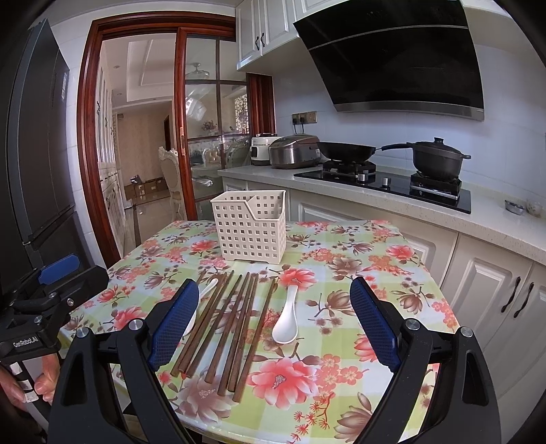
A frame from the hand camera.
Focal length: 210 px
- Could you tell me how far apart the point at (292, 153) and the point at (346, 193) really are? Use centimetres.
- about 62.7 centimetres
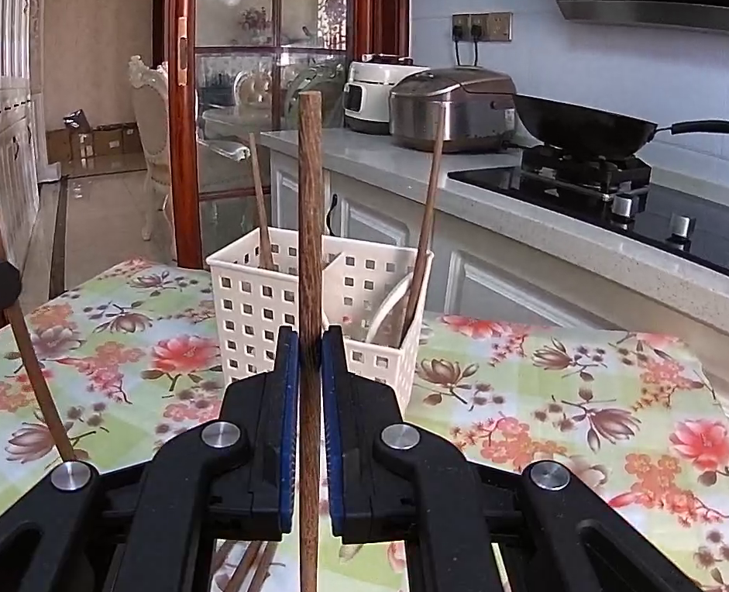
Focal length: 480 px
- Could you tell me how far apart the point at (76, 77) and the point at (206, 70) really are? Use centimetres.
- about 459.7 centimetres
